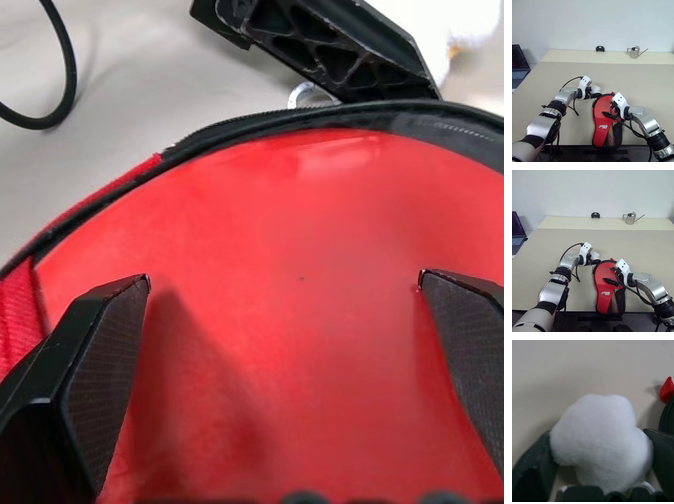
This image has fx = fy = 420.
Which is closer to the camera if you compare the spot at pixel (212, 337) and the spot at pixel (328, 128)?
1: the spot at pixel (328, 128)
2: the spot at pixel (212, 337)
2
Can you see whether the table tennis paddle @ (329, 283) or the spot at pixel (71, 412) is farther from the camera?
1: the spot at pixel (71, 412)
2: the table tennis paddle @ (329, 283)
2
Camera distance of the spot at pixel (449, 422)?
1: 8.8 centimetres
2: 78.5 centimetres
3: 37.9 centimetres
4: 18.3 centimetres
1
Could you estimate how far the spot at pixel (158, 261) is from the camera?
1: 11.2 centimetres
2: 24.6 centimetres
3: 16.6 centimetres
1
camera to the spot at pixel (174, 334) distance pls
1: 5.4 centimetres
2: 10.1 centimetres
2
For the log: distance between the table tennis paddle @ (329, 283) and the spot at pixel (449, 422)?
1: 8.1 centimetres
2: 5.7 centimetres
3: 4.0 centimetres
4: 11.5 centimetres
3
